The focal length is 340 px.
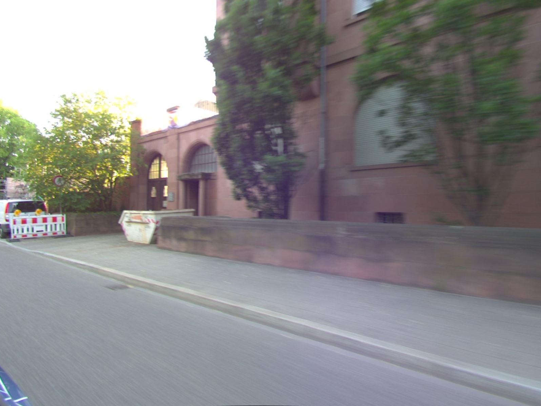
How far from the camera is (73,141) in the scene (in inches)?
696

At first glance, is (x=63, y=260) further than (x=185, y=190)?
No

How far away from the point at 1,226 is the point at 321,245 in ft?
54.0

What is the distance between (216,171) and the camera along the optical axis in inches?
588

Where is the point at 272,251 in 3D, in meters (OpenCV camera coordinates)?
(0.05, 1.14, 8.12)

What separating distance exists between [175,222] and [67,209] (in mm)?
8851

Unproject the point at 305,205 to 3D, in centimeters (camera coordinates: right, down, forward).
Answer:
(114, 8, 1106)

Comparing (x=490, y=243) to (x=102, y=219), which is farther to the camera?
(x=102, y=219)

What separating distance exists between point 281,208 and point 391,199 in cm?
299

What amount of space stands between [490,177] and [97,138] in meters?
15.5

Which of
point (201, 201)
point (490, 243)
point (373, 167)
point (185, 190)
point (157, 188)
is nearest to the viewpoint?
point (490, 243)

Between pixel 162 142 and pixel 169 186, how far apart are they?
239 cm

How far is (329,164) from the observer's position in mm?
10583

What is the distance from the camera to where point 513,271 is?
5109 mm

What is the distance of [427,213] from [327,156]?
341 centimetres

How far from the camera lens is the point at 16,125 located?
4792 cm

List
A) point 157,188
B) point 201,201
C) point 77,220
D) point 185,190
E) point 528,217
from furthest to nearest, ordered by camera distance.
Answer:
point 157,188 → point 77,220 → point 185,190 → point 201,201 → point 528,217

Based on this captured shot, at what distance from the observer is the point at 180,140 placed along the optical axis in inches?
637

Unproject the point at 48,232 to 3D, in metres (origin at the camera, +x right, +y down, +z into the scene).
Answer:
(-10.53, 1.36, 15.70)

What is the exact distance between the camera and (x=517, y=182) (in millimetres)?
7514

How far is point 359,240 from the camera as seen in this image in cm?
673

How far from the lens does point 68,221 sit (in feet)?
55.0

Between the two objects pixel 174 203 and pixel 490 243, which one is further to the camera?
pixel 174 203
